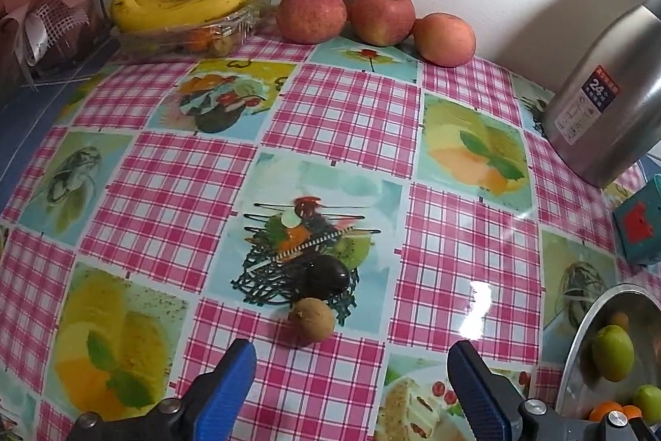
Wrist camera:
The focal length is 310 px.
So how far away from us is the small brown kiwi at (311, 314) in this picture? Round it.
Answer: 17 centimetres
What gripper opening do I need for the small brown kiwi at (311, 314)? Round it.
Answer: 2 centimetres
